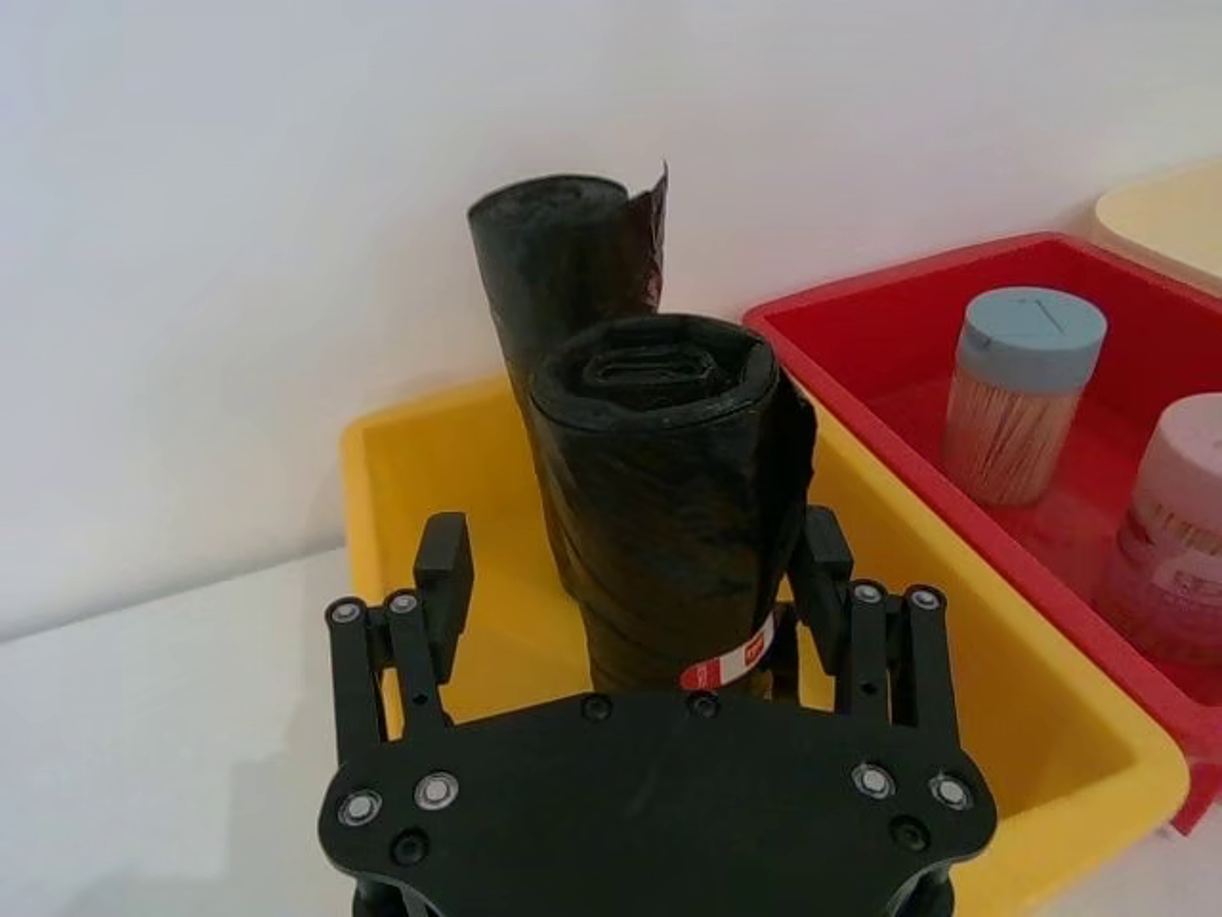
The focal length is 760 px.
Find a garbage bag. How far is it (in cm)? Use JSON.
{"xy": [673, 425], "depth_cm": 13.1}
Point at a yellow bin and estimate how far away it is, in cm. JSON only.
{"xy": [1121, 782], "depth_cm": 16.5}
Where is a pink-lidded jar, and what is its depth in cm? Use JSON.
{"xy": [1159, 591], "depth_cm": 24.8}
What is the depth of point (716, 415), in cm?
13.1
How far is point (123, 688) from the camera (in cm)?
31.5
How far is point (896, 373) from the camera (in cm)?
39.4
